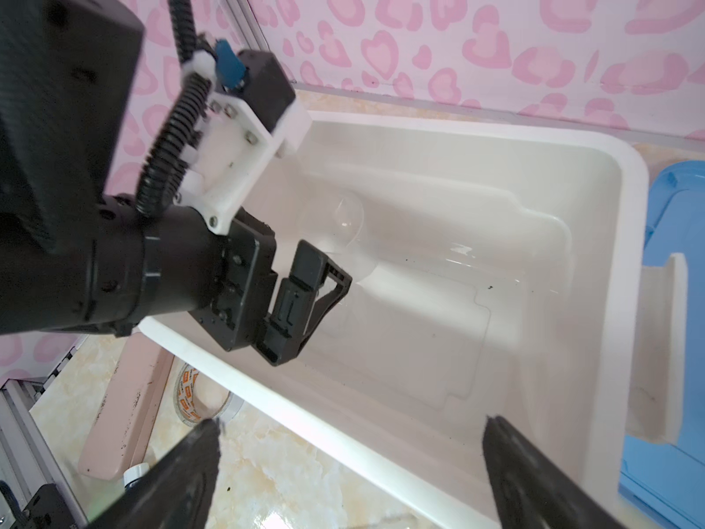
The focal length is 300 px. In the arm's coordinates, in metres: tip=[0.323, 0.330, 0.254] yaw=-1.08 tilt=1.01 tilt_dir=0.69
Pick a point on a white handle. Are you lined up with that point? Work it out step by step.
White handle: at (656, 390)
Going straight down, the gripper lands at: (416, 439)
Offset right in the picture ≈ 0.129 m
Offset up in the picture ≈ 0.018 m
Picture right, in the arm's axes = (cos(yaw), sin(yaw)) = (cos(-1.08), sin(-1.08)) = (0.471, -0.882)
Picture up, in the arm's axes = (-sin(yaw), cos(yaw)) = (0.882, 0.471)
Move = offset right × picture right + offset up × picture up = 0.129 × (0.471, -0.882) + 0.018 × (0.882, 0.471) = (0.077, -0.105) m
Goal = tip + move = (0.323, 0.330) + (0.077, -0.105) = (0.400, 0.225) m
Distance to move = √(0.077² + (-0.105)²) = 0.130 m
Lined up (within 0.02 m)? 0.130 ≥ 0.02, so no
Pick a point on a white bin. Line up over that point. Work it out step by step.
White bin: at (489, 316)
Going straight down, the gripper lands at: (416, 439)
Offset right in the picture ≈ 0.091 m
Offset up in the picture ≈ 0.111 m
Picture right, in the arm's axes = (cos(yaw), sin(yaw)) = (cos(-1.08), sin(-1.08)) = (0.471, -0.882)
Picture up, in the arm's axes = (-sin(yaw), cos(yaw)) = (0.882, 0.471)
Move = offset right × picture right + offset up × picture up = 0.091 × (0.471, -0.882) + 0.111 × (0.882, 0.471) = (0.141, -0.028) m
Goal = tip + move = (0.323, 0.330) + (0.141, -0.028) = (0.464, 0.302) m
Distance to move = √(0.141² + (-0.028)²) = 0.144 m
Lined up before the move (within 0.02 m)? 0.144 ≥ 0.02, so no
